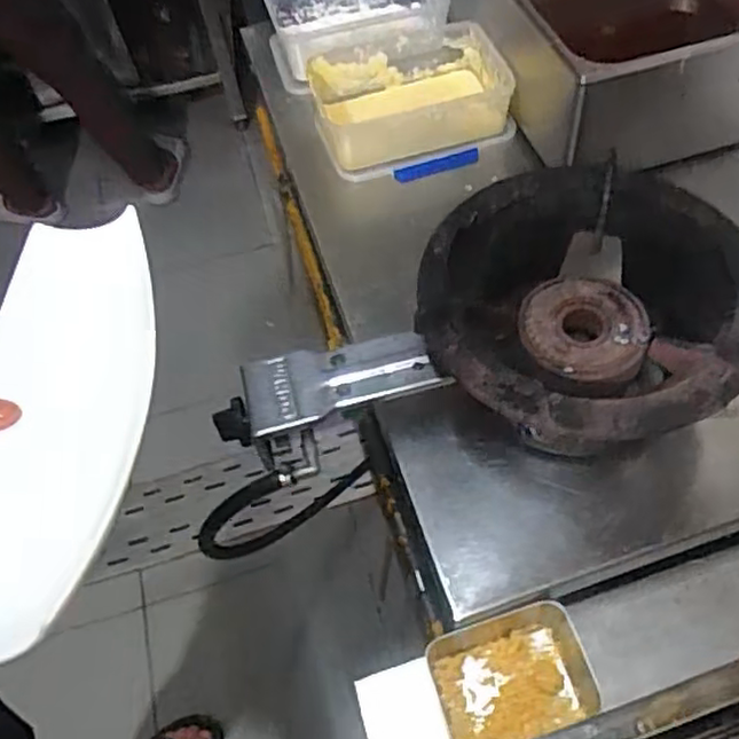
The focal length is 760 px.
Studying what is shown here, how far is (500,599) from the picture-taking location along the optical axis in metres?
0.684

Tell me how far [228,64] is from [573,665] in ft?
5.891

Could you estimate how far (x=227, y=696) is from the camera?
134.8cm

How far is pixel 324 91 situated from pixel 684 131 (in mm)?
490

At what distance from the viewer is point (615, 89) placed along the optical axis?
840 mm

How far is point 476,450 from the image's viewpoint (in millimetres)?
765

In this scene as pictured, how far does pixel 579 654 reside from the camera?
27.88 inches

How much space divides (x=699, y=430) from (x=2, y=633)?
0.639m

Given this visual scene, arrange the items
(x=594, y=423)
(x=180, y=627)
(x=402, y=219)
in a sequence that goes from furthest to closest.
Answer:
(x=180, y=627) > (x=402, y=219) > (x=594, y=423)

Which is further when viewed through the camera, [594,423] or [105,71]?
[105,71]

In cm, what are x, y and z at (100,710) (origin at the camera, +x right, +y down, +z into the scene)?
(-46.2, 58.9, 135.4)

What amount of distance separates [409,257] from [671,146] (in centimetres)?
36.7

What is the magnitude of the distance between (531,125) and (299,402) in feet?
1.807

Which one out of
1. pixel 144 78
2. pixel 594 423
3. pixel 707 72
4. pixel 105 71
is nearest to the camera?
pixel 594 423

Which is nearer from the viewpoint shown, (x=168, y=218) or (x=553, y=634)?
(x=553, y=634)

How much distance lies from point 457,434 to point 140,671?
3.027 feet

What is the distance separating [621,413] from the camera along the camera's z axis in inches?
24.06

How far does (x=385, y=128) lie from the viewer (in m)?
0.986

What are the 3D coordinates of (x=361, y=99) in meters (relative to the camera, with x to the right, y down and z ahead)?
(-0.010, -0.393, 1.098)

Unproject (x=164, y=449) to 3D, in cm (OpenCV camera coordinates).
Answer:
(-42.2, 16.5, 160.6)

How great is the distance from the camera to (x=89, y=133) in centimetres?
195.0

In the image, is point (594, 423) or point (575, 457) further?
point (575, 457)

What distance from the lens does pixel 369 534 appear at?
1.426 meters
